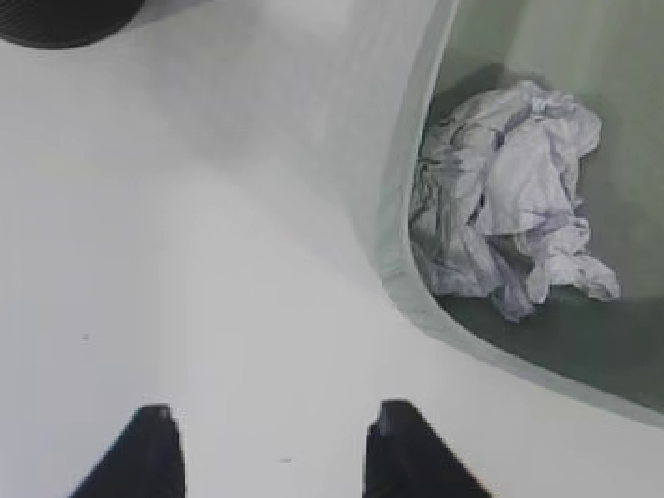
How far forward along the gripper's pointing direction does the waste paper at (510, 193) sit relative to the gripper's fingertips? 16.7 cm
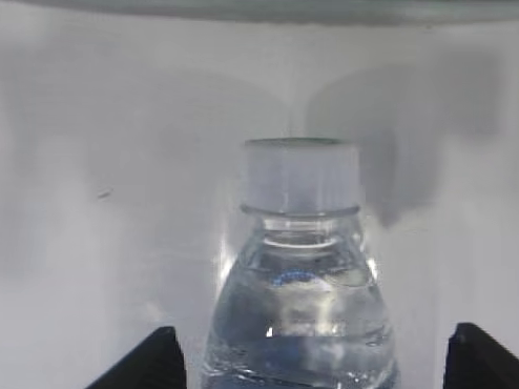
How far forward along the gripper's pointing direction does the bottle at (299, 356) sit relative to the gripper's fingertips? 1.0 cm
